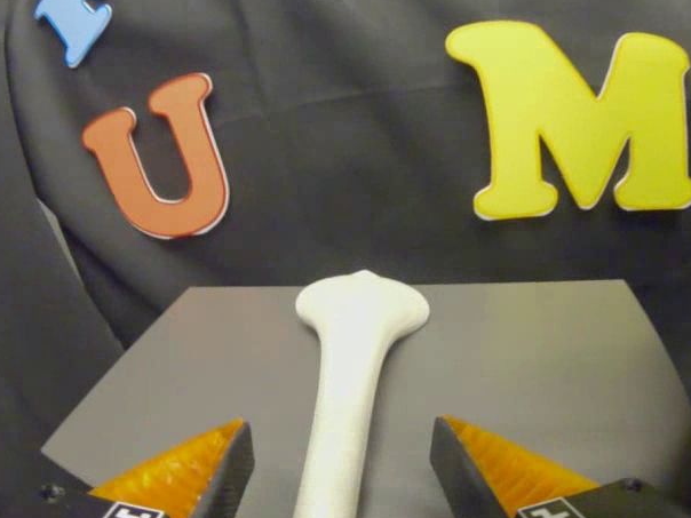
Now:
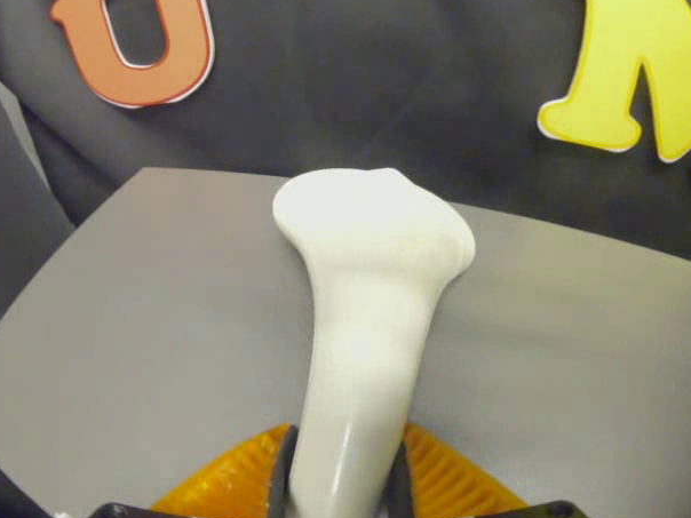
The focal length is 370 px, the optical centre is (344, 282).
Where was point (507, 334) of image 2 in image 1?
[453, 350]
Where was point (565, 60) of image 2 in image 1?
[482, 151]
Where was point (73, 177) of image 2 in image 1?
[117, 300]
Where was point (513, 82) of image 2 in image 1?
[450, 182]
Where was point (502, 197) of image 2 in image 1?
[470, 273]
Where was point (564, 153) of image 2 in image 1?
[506, 228]
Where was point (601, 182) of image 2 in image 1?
[543, 240]
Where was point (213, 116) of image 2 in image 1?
[235, 243]
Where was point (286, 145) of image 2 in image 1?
[296, 261]
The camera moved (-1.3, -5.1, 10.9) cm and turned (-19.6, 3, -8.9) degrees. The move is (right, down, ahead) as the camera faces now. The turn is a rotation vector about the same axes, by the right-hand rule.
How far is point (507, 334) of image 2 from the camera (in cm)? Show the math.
Same point in image 1: (453, 350)
Lens distortion: too large to triangulate
Depth by eye ≈ 16.0 cm
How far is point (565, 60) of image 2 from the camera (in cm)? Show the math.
Same point in image 1: (482, 151)
Lens distortion: too large to triangulate
Depth by eye ≈ 23.3 cm
